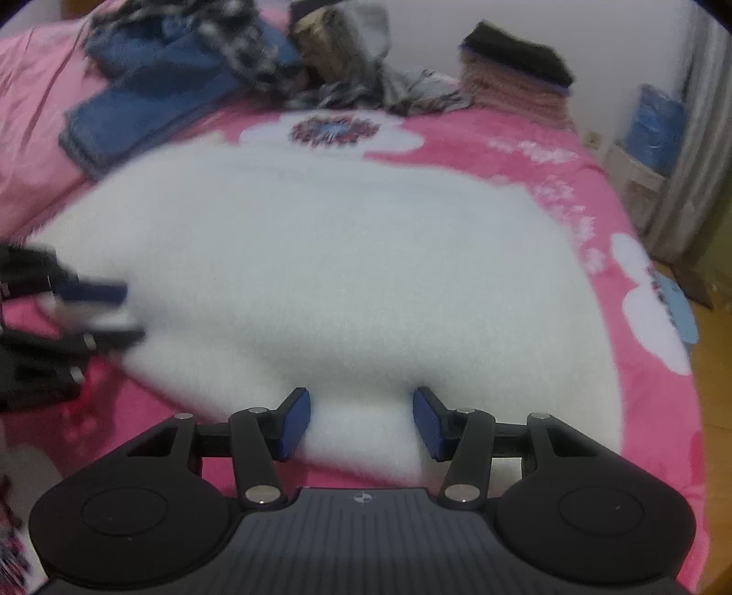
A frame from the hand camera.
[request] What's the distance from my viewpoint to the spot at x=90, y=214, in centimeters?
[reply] approximately 23.0 centimeters
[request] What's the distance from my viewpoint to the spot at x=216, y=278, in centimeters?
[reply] approximately 18.7 centimeters
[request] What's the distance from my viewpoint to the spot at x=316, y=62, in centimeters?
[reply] approximately 55.2 centimeters
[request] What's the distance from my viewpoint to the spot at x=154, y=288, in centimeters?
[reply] approximately 19.0 centimeters
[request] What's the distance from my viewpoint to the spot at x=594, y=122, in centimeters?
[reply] approximately 120.9 centimeters
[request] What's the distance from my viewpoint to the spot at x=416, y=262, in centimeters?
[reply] approximately 19.0 centimeters
